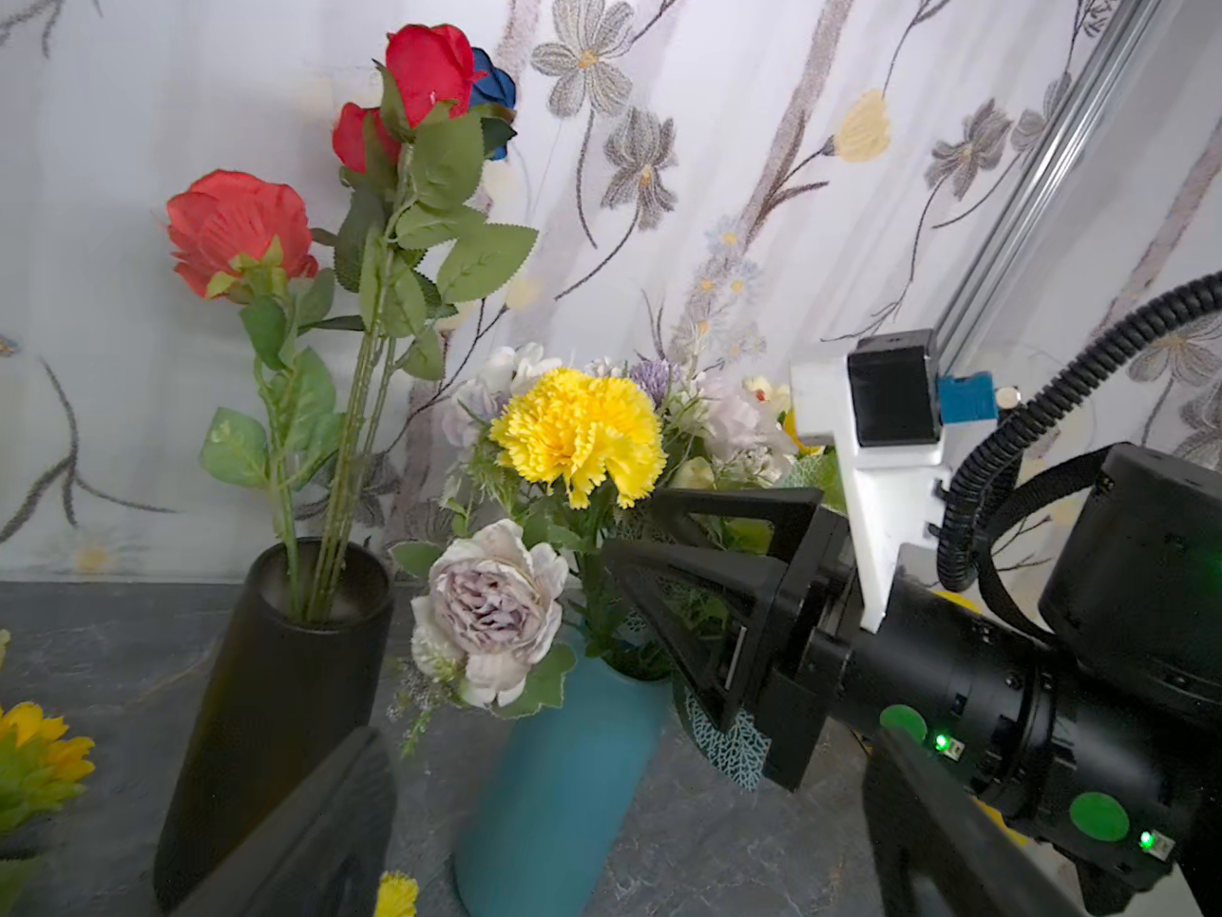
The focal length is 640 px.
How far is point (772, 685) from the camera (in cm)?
21.0
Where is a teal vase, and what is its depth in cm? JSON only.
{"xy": [533, 848], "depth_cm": 38.1}
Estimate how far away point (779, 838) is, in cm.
56.3
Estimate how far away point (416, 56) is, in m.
0.320
